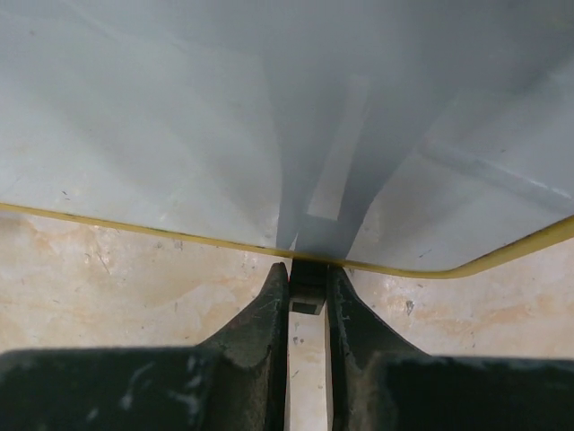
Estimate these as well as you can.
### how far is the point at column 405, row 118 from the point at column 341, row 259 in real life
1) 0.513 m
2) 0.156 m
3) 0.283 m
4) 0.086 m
4

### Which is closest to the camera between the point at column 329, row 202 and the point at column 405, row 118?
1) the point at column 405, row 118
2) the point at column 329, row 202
1

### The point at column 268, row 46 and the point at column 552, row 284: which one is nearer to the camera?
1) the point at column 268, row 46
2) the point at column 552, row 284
1

